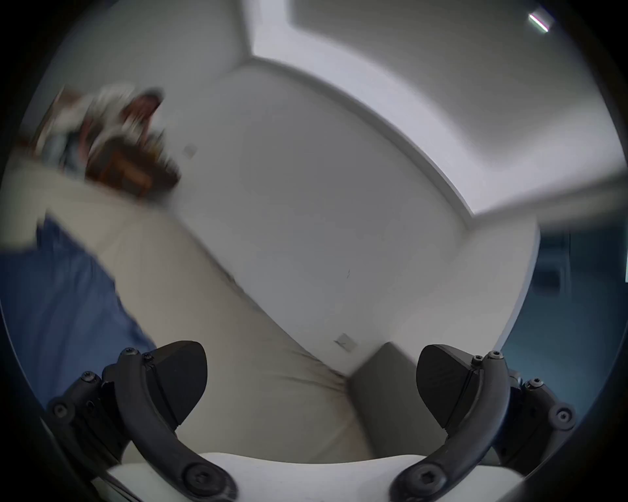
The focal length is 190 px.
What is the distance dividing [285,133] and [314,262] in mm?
1137

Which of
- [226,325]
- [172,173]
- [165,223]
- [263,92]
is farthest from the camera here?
[263,92]

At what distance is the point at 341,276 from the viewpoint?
4.498 ft

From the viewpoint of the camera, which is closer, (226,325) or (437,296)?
(226,325)

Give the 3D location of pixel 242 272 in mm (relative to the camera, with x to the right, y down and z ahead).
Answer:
(-531, 151, 1311)

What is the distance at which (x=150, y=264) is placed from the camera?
592 millimetres

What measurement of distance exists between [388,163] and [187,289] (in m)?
1.738

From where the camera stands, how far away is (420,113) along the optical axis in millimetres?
1220

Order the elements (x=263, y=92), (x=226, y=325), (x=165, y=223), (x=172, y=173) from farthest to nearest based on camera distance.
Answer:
(x=263, y=92) > (x=172, y=173) > (x=165, y=223) > (x=226, y=325)

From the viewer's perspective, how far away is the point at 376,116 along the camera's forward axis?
1.342 metres

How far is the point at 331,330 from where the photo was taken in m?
1.347

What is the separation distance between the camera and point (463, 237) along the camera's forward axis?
4.903 ft

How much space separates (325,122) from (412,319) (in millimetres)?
1902

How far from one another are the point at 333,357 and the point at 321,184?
1.376 m

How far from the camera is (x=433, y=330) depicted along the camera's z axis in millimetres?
1086

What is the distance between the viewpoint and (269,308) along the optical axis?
4.320ft

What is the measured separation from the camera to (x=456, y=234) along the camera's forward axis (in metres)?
1.487

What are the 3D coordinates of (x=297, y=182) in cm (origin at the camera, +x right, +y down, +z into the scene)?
(-13.3, -53.8, 138.1)

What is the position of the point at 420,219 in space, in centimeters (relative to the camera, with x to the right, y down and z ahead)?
(93.3, -28.9, 145.5)

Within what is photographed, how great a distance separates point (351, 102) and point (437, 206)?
128.2 cm

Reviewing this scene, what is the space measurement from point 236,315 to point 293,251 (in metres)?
0.610

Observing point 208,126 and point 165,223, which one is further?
point 208,126
